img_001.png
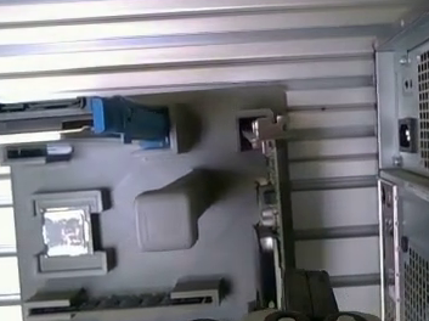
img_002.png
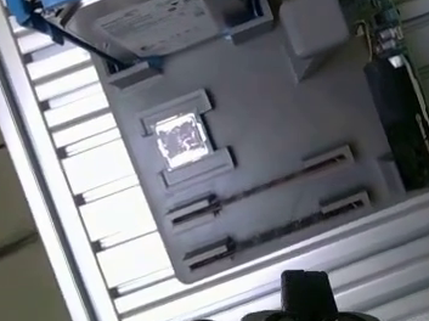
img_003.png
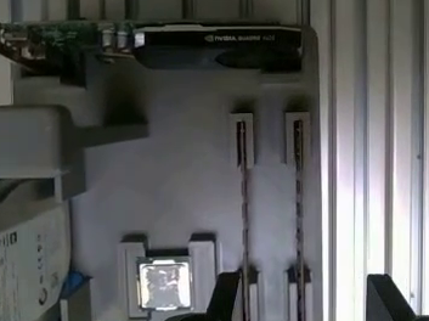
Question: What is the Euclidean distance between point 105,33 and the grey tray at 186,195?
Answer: 4.8 inches

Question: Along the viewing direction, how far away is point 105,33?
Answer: 10.2 inches

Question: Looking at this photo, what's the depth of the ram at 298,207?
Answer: 12.7 inches

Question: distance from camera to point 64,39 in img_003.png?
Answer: 10.8 inches

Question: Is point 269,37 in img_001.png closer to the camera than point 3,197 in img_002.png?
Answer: Yes

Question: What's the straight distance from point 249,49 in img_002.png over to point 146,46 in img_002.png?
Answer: 3.2 inches

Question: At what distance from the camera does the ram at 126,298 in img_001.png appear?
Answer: 15.1 inches

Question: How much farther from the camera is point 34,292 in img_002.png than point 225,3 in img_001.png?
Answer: 35.0 inches

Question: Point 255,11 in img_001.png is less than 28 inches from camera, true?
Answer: Yes

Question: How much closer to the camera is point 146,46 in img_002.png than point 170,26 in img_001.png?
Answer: 2.0 inches

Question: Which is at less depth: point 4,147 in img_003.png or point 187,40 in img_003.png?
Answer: Point 4,147 in img_003.png

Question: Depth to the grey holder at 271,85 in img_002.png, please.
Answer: 14.3 inches

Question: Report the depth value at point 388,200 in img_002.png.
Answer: 14.2 inches

